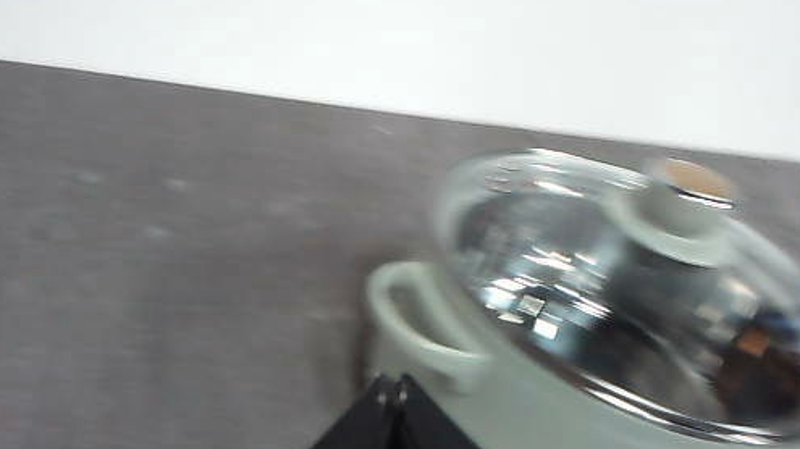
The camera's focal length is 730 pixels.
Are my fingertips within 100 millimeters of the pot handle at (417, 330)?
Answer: no
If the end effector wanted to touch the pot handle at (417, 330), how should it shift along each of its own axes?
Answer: 11 millimeters to the right / 82 millimeters down / 191 millimeters forward
